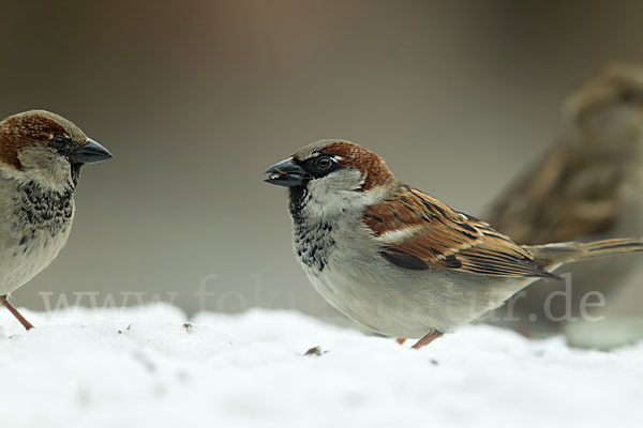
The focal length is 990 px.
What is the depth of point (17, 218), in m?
0.35
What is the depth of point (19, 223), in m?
0.35
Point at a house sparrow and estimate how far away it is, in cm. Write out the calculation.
Position in the image: (404, 246)
Opposite edges: (269, 182), (642, 249)
Span in the image = √((642 − 269)² + (249 − 182)²) = 379 px
True span ≈ 14.2 cm
Depth = focal length × true span ÷ span in the image = 990 × 14.2 ÷ 379 = 37.1 cm
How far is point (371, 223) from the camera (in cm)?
36.9
